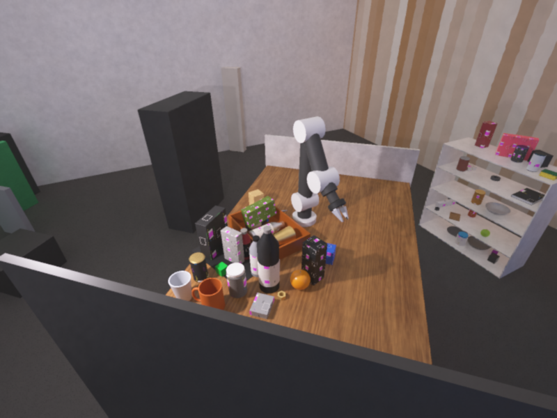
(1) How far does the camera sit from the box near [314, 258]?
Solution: 1.21 m
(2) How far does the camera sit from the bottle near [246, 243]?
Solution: 1.37 m
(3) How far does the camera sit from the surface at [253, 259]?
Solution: 1.28 m
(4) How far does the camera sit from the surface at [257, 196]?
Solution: 1.73 m
